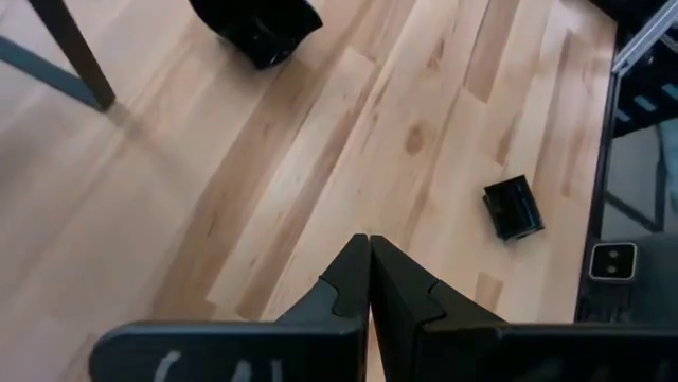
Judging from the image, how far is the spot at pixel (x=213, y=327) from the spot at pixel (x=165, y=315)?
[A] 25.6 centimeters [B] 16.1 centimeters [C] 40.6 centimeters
[A]
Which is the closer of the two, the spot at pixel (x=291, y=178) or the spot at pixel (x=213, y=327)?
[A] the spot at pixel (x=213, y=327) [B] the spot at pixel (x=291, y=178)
[A]
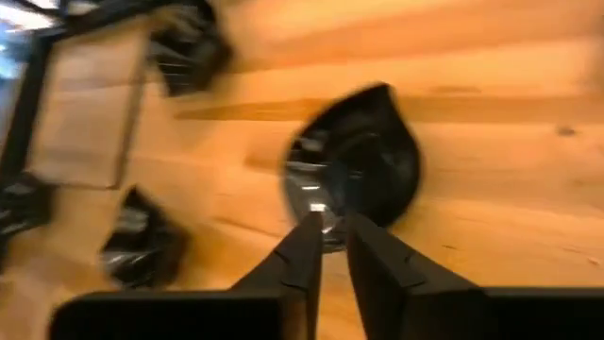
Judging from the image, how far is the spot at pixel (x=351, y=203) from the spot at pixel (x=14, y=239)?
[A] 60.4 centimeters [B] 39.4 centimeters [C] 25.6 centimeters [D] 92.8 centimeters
[A]
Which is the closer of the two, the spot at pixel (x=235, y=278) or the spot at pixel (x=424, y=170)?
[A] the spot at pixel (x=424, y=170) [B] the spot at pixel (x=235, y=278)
[A]
